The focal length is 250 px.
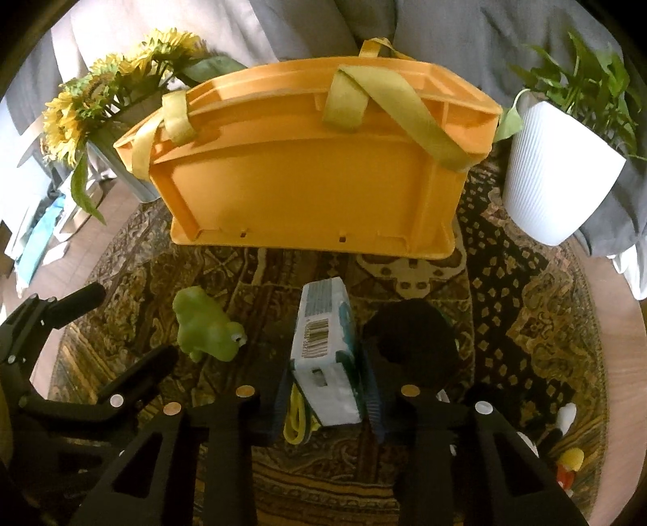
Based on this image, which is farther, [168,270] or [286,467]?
[168,270]

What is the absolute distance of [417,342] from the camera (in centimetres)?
11.9

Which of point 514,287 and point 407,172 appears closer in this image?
point 407,172

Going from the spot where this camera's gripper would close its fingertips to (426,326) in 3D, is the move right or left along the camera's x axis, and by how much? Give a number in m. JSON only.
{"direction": "right", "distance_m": 0.051}

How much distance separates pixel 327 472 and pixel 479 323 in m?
0.16

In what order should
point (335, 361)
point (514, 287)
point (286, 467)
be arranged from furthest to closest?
point (514, 287) > point (286, 467) > point (335, 361)

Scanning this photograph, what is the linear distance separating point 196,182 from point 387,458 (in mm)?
257

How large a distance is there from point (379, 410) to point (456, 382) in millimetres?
119

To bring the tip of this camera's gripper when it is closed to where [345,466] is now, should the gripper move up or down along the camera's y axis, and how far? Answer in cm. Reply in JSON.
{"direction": "down", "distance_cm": 8.7}

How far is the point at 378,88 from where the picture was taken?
9.0cm

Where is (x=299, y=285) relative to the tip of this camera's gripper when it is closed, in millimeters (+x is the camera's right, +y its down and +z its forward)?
(-24, -30, 79)

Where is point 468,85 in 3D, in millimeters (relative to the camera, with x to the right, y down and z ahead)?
(106, -146, 123)

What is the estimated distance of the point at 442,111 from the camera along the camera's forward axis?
0.10 meters

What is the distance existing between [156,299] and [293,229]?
160 mm

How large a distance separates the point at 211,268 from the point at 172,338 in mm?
79

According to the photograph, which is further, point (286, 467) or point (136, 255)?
point (136, 255)

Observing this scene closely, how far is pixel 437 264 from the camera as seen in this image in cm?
20.9

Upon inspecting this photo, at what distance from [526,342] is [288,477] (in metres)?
0.21

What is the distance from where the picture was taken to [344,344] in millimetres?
101

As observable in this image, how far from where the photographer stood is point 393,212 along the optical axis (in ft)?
0.61

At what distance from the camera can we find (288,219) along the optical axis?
21.1cm

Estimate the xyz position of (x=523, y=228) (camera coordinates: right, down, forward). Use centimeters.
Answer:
(23.2, -5.8, 22.3)

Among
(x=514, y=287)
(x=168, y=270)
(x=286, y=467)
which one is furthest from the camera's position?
(x=168, y=270)

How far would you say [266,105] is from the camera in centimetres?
11.5

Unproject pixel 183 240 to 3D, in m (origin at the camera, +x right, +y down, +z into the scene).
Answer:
(-0.154, -0.041, 0.234)

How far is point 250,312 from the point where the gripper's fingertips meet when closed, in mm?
95

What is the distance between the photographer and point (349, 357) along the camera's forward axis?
0.10m
